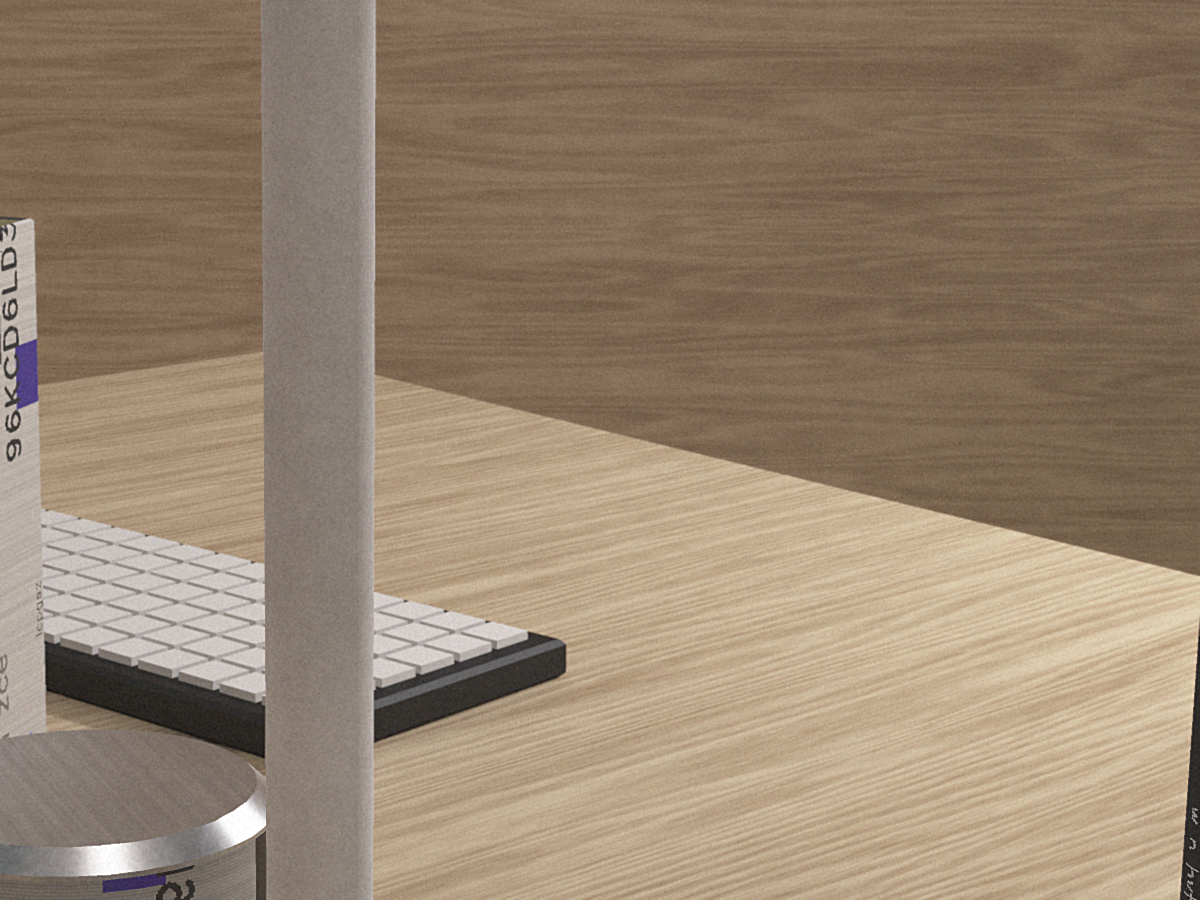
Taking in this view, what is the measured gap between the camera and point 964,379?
3.54 m

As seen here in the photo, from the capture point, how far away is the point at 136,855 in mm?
511

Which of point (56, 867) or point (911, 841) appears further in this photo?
point (911, 841)

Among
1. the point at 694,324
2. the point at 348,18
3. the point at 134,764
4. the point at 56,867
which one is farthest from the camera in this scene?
the point at 694,324

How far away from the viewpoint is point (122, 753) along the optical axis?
1.835 ft

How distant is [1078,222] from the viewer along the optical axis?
3.51 meters

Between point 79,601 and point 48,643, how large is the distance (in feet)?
0.14

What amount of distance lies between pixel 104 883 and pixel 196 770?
0.153 ft

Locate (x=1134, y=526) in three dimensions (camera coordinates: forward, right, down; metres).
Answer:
(3.611, 0.677, 0.097)

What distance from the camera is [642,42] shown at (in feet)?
11.13

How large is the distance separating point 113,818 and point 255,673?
0.40 m

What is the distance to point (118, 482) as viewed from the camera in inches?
48.73

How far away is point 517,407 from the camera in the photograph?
3474 mm

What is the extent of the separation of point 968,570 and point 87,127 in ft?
7.77

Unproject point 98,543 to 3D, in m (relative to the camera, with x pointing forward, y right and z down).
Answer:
(1.072, -0.188, 0.035)

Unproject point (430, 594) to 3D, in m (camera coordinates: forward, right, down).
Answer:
(1.075, -0.064, 0.054)

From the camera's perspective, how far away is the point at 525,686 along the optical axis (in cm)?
96.0

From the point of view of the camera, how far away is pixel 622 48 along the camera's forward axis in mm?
3392

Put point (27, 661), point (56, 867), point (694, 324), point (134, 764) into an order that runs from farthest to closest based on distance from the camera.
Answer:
1. point (694, 324)
2. point (27, 661)
3. point (134, 764)
4. point (56, 867)

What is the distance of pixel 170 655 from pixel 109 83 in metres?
2.48

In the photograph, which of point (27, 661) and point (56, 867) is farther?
point (27, 661)

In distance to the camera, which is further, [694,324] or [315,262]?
[694,324]

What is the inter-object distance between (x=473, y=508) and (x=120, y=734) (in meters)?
0.64
